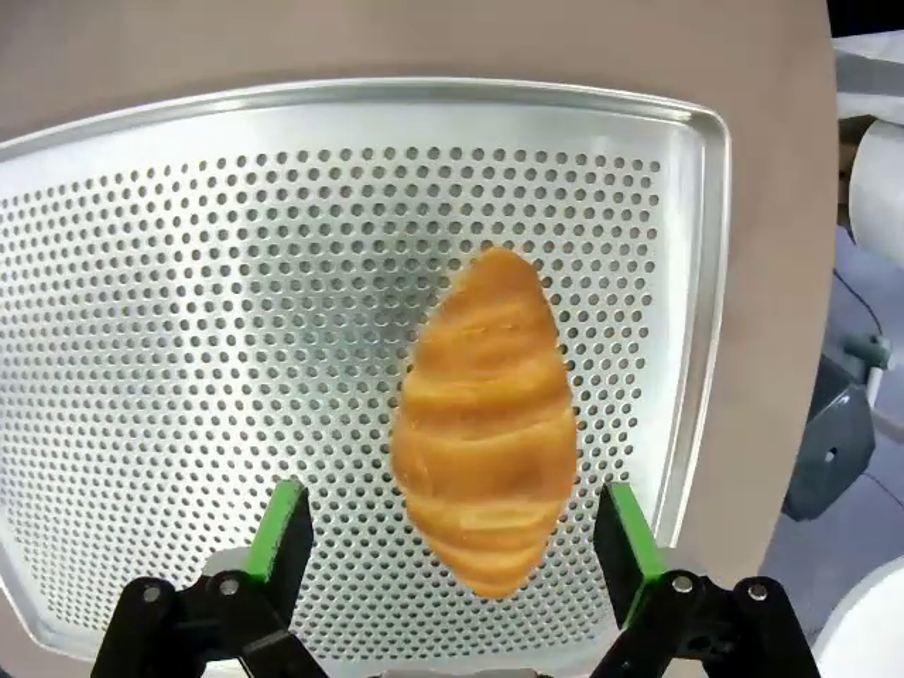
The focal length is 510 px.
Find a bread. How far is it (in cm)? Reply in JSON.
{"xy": [485, 430], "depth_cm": 16.6}
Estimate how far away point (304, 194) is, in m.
0.183
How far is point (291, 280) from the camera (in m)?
0.189
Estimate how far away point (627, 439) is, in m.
0.222
